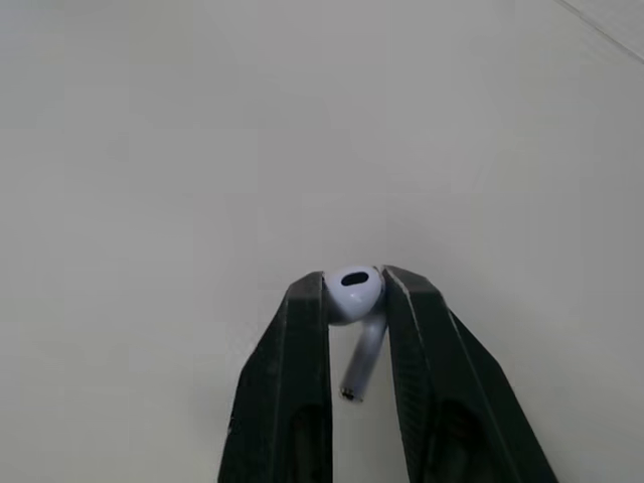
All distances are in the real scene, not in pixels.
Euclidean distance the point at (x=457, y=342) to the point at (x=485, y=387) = 0.008 m
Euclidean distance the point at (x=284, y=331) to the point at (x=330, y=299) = 0.019 m
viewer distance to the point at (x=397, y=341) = 0.080 m
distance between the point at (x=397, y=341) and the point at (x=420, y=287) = 0.012 m
